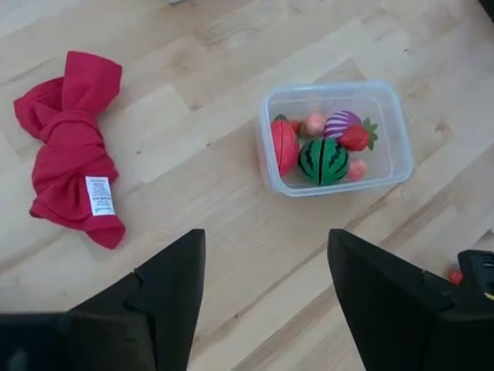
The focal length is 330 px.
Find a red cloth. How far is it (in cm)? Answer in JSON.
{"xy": [59, 108], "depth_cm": 35.8}
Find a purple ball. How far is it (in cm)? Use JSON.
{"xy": [343, 119], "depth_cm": 42.4}
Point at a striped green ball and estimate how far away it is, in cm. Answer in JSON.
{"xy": [324, 155], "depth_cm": 38.8}
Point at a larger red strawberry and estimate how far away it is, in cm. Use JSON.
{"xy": [354, 139], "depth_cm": 39.5}
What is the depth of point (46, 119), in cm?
34.4
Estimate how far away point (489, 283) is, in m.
0.325
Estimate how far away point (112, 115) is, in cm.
40.0
